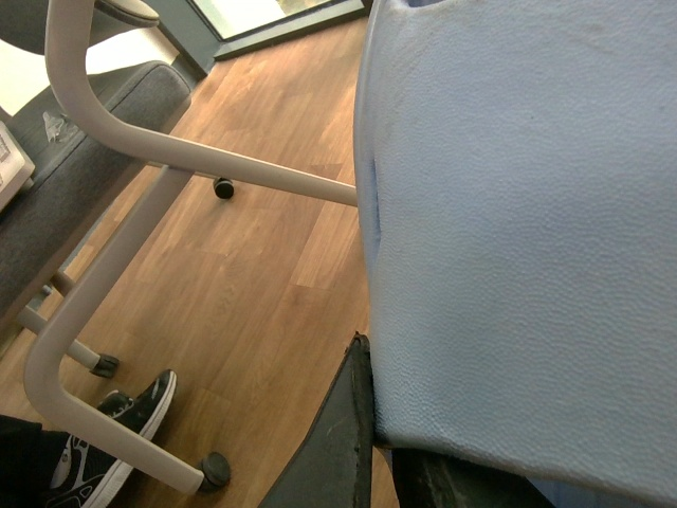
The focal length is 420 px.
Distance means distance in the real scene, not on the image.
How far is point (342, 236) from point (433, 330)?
2.506 feet

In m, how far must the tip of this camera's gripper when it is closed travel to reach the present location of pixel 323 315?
0.65

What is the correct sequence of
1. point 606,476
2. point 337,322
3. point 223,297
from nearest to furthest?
point 606,476 → point 337,322 → point 223,297

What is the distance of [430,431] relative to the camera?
0.211ft

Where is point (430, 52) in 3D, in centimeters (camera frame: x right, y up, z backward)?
(1.6, 3.6, -7.2)

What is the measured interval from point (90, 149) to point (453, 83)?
0.43 metres

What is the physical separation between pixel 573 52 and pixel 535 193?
22 millimetres

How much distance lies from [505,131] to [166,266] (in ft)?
3.68

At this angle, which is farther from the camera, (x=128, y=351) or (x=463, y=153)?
(x=128, y=351)

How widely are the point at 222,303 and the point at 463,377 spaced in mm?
897

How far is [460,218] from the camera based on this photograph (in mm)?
65

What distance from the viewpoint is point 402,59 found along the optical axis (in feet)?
0.25

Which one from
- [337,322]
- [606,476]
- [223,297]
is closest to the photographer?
[606,476]

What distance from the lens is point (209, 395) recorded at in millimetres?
791

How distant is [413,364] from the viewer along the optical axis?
0.07 m

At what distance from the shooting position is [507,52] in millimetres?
65

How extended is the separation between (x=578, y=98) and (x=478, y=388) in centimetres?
4.4

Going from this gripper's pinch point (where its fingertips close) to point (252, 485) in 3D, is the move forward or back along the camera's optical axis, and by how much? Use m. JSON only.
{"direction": "forward", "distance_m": 0.545}

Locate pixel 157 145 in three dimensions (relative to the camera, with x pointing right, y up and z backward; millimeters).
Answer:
(-175, 110, -407)

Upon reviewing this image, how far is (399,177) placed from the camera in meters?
0.07

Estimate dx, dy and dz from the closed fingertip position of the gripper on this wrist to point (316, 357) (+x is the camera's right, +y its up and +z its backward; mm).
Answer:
(-44, -143, -610)

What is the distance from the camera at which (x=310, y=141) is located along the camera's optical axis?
3.235 feet

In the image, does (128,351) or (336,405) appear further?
(128,351)

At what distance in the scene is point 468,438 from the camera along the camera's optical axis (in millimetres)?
61

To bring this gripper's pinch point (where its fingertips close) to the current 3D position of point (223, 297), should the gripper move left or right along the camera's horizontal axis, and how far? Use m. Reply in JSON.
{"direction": "left", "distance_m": 0.258}

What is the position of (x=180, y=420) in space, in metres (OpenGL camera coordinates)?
(-0.295, -0.302, -0.786)
